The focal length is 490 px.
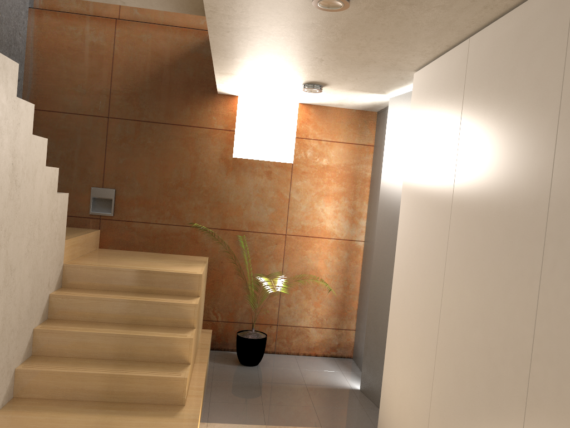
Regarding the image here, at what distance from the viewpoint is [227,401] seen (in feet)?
12.4

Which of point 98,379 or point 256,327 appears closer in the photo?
point 98,379

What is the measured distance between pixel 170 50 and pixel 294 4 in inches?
105

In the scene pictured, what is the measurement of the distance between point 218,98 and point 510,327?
11.8 feet

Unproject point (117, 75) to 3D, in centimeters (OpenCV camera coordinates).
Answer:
(-160, -132, 470)

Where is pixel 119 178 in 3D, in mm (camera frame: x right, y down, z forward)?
(-1592, -340, 4745)

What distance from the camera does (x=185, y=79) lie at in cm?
477

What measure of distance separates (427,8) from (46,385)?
304cm

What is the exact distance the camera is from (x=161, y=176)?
4785mm

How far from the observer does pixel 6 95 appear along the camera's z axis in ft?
8.56

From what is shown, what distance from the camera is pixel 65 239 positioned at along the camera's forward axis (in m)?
3.82

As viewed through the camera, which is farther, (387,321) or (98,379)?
(387,321)

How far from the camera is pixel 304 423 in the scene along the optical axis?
11.6 ft

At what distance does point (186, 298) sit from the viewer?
377 centimetres

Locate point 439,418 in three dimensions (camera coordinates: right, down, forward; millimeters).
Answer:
(791, 1044, 2527)

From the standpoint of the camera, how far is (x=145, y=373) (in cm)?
316

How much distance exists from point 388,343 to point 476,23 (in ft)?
6.79

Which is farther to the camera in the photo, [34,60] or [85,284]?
[34,60]

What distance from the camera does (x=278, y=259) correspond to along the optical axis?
4.95m

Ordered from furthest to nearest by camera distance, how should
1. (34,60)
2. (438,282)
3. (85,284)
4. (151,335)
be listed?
(34,60) → (85,284) → (151,335) → (438,282)

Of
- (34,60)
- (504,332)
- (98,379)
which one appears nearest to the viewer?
(504,332)

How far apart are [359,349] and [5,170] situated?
3498 millimetres

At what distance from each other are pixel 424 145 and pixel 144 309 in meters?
2.26
